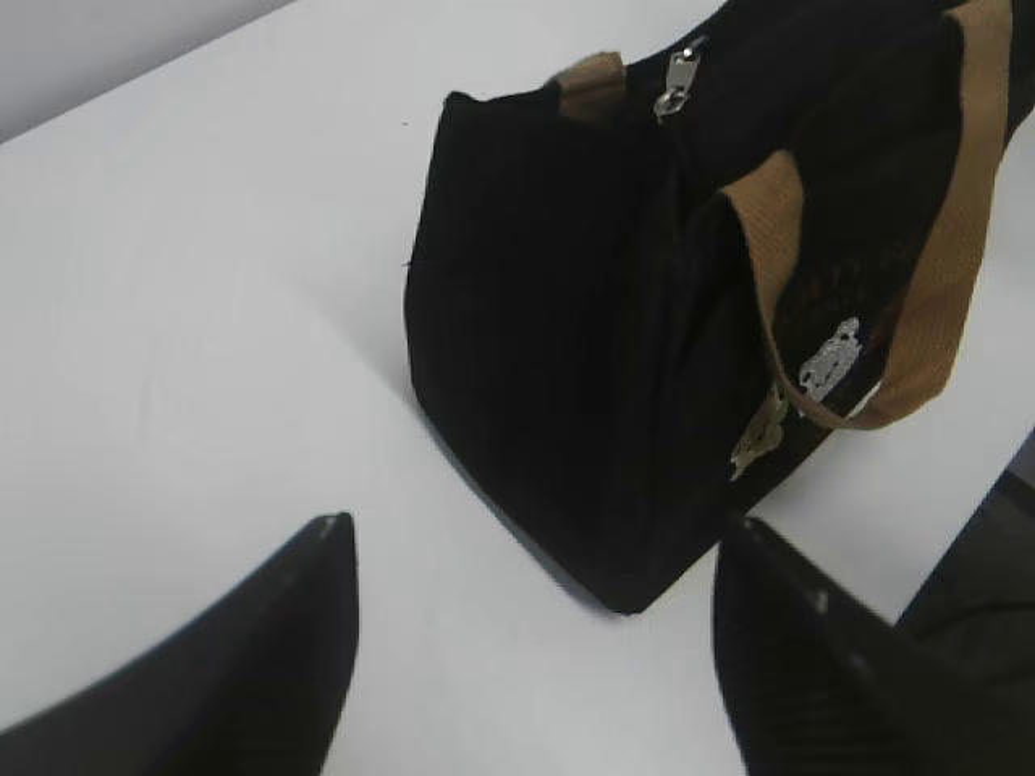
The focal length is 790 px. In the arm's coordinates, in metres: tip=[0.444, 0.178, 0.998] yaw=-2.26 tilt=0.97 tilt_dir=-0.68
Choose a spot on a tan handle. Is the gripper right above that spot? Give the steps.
Tan handle: pixel (946, 243)
Where the gripper would land: (531, 769)
Error right in the picture ~ 0.128 m
Error up in the picture ~ 0.133 m
Picture right, in the arm's axes = (cos(yaw), sin(yaw)) = (cos(-2.26), sin(-2.26)) = (-0.636, -0.772)
Picture up, in the arm's axes = (-sin(yaw), cos(yaw)) = (0.772, -0.636)
Move = error right * picture right + error up * picture up = 0.128 * (-0.636, -0.772) + 0.133 * (0.772, -0.636) = (0.021, -0.183) m
Target = tip + move = (0.444, 0.178) + (0.021, -0.183) = (0.465, -0.005) m
Length of the move = sqrt(0.021**2 + (-0.183)**2) = 0.184 m
Lined up (within 0.02 m)? 0.184 >= 0.02, so no
